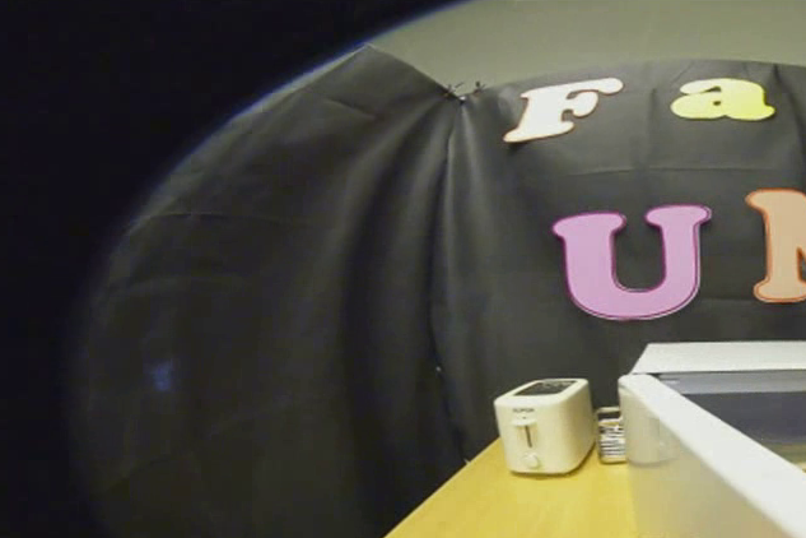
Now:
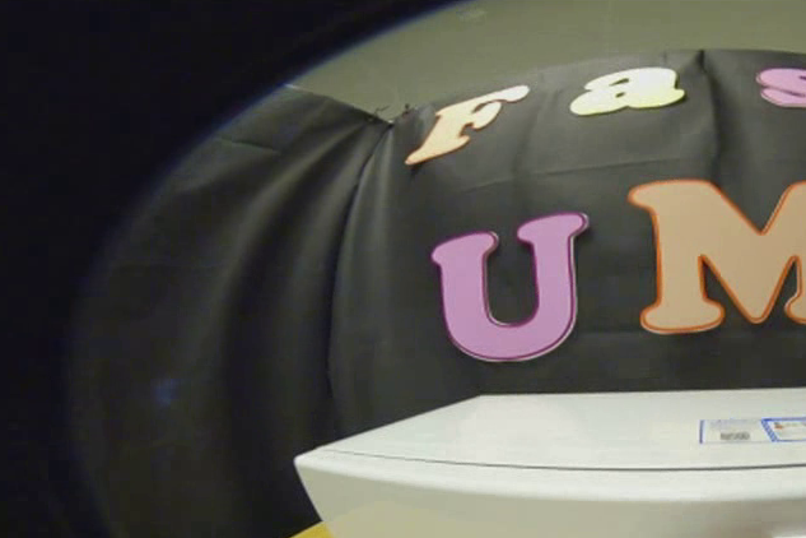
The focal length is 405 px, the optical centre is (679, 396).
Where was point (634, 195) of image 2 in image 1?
[751, 198]
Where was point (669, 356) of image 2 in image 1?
[765, 318]
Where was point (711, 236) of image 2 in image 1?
[804, 234]
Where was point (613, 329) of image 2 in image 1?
[723, 297]
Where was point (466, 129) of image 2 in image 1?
[567, 115]
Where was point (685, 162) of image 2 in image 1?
[782, 173]
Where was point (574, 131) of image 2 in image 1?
[682, 133]
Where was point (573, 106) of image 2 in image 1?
[674, 108]
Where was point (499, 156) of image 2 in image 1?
[614, 146]
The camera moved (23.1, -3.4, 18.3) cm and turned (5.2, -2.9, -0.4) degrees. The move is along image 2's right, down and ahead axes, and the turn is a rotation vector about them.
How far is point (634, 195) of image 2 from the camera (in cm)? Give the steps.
In image 1: (751, 198)
Lens distortion: too large to triangulate
Depth ≈ 53.7 cm
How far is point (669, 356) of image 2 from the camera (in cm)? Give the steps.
In image 1: (765, 318)
Lens distortion: too large to triangulate
Depth ≈ 58.8 cm
